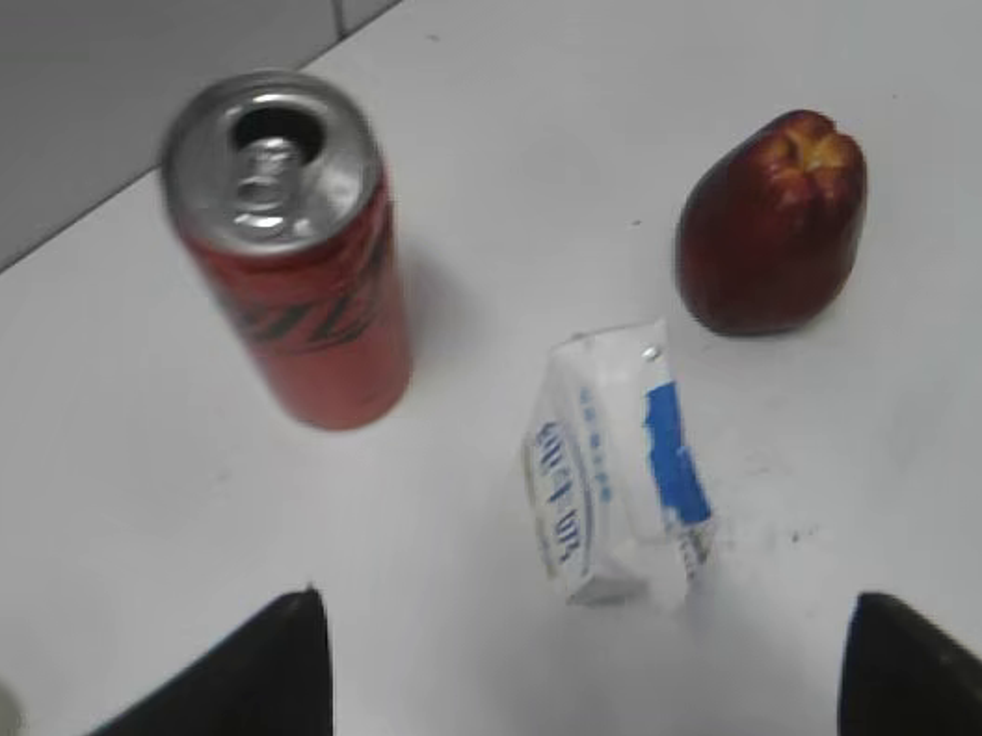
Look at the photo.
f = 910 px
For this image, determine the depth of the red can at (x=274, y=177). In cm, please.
roughly 21.3 centimeters
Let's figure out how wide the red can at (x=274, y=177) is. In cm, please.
roughly 4.8 centimeters
